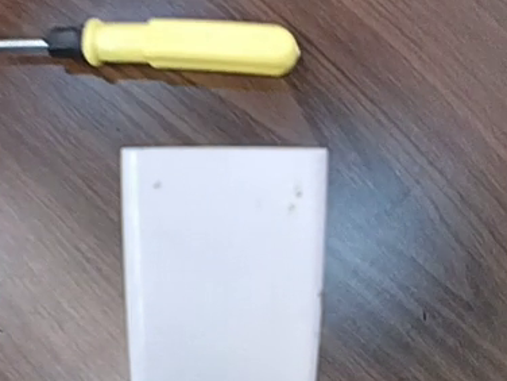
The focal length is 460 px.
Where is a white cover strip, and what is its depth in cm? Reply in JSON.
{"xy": [223, 223], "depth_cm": 6.1}
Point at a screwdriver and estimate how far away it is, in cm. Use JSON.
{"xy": [166, 43], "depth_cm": 16.1}
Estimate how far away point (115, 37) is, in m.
0.164
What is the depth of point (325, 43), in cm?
17.0
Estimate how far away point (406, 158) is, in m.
0.164
